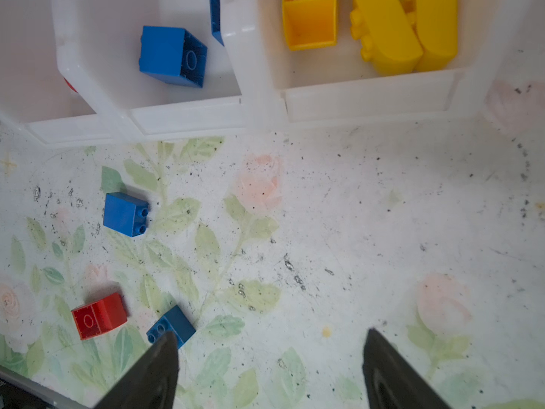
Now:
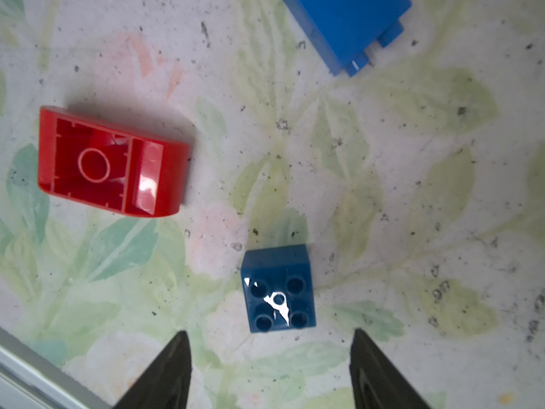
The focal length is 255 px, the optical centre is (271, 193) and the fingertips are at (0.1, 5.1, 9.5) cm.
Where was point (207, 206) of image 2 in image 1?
[137, 311]
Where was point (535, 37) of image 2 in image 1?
[190, 169]
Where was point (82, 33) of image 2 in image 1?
[78, 274]
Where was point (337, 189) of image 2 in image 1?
[171, 273]
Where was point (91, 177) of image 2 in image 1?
[89, 326]
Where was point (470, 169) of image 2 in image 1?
[208, 229]
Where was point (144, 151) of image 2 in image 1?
[99, 305]
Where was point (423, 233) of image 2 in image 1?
[213, 268]
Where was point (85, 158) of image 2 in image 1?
[85, 320]
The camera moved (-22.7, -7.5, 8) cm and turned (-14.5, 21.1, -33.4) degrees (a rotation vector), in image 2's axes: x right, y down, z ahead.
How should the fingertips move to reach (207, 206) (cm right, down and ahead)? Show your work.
Same point in image 1: (137, 311)
Lens distortion: small
Corrected for the turn = (137, 311) rotated by (14.5, -21.1, 33.4) degrees = (-48, 120)
Disparity in x = -48 - 207 = -255 px
Pixels from centre = -48 - 271 = -319 px
Depth = (focal length · move right - pixels from centre · move ahead) / disparity = (255 · (-22.7) - (-319) · 8) / (-255) = (-5788.5 - (-2552)) / (-255) = -3236.5 / (-255) = 12.7 cm
Right of the camera = (x - centre x) · depth / focal length = (207 - 271) · 12.7 / 255 = -3.2 cm
Down from the camera = (y - centre y) · depth / focal length = (206 - 193) · 12.7 / 255 = 0.6 cm
Offset = (right, down, depth) - fingertips = (-3.2, 0.6, 12.7) - (0.1, 5.1, 9.5) = (-3.3, -4.5, 3.2) cm
Would the fingertips close on that exact spot? no
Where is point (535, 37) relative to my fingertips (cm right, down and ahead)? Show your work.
Same point in image 1: (190, 169)
Lens distortion: small
Corrected for the turn = (190, 169) rotated by (14.5, -21.1, 33.4) degrees = (118, 5)
Disparity in x = 118 - 535 = -417 px
Pixels from centre = 118 - 271 = -153 px
Depth = (focal length · move right - pixels from centre · move ahead) / disparity = (255 · (-22.7) - (-153) · 8) / (-417) = (-5788.5 - (-1224)) / (-417) = -4564.5 / (-417) = 10.9 cm
Right of the camera ≈ 11.3 cm
Down from the camera ≈ -6.2 cm
Offset = (right, down, depth) - fingertips = (11.3, -6.2, 10.9) - (0.1, 5.1, 9.5) = (11.2, -11.3, 1.4) cm
Would the fingertips close on that exact spot? no
